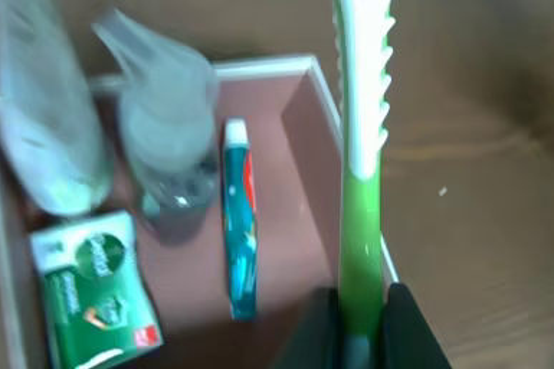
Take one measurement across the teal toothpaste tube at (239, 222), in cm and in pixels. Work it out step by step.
True span ≈ 14.7 cm
Opposite edges: (233, 118), (245, 318)
Span in the image = √((245 - 233)² + (318 - 118)²) = 200 px
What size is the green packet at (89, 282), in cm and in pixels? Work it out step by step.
True span ≈ 8.6 cm
Opposite edges: (74, 223), (111, 367)
Span in the image = √((111 - 74)² + (367 - 223)²) = 149 px
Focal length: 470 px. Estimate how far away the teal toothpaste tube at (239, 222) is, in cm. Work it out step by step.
Distance = focal length × true span / span in the image = 470 × 14.7 / 200 = 34.5 cm
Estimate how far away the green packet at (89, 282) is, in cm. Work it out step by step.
Distance = focal length × true span / span in the image = 470 × 8.6 / 149 = 27.1 cm
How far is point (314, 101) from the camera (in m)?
0.326
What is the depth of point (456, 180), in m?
0.445
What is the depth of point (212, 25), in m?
0.409
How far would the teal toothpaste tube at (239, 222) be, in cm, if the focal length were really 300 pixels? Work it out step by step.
Distance = focal length × true span / span in the image = 300 × 14.7 / 200 = 22.1 cm
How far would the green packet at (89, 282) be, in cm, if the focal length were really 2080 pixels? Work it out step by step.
Distance = focal length × true span / span in the image = 2080 × 8.6 / 149 = 120.1 cm
